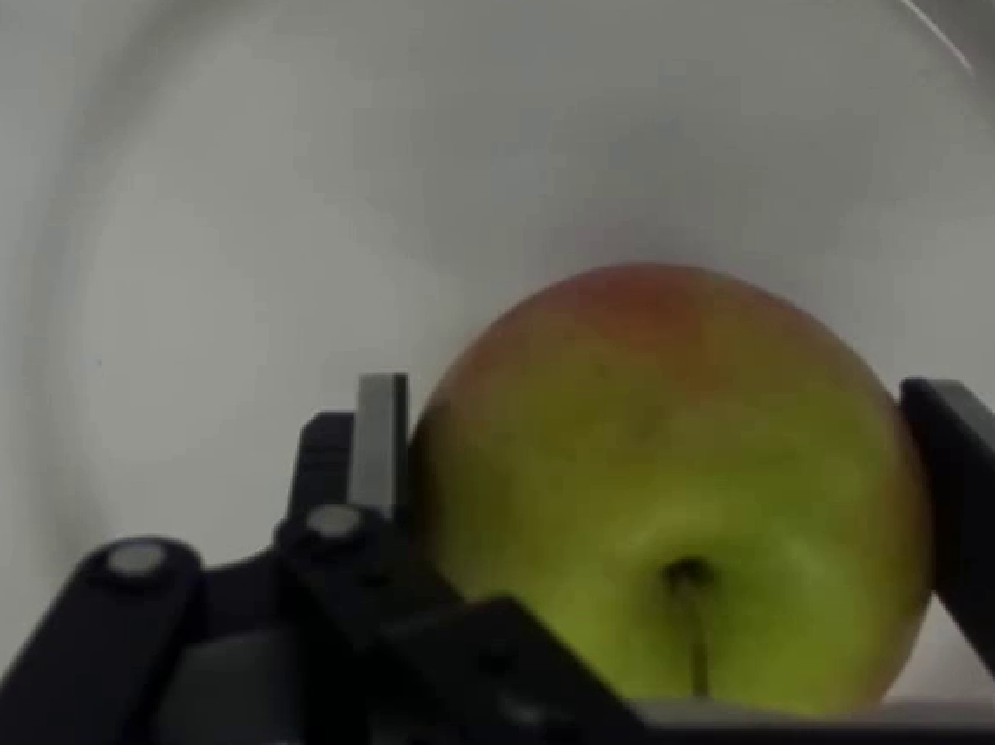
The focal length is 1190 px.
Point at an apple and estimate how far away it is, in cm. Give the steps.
Position in the image: (664, 448)
Edge pixels: (468, 348), (915, 632)
Span in the image = √((915 − 468)² + (632 − 348)²) = 530 px
Physical span ≈ 6.4 cm
Distance from the camera = focal length × physical span / span in the image = 1190 × 6.4 / 530 = 14.4 cm
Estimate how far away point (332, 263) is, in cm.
20.0
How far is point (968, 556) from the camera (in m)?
0.142
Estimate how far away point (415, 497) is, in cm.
15.0
